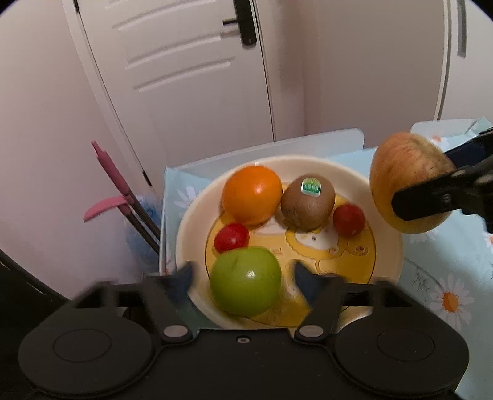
In a depth visualization where nearer surfaces are drawn brighter, which would appear brighter, the green apple at [245, 275] or the kiwi at [307, 202]? Answer: the green apple
Suppose a leash fixed at the camera lets a toy go as far as the kiwi at [307, 202] at most. Could the toy get to the green apple at [245, 275]? Answer: yes
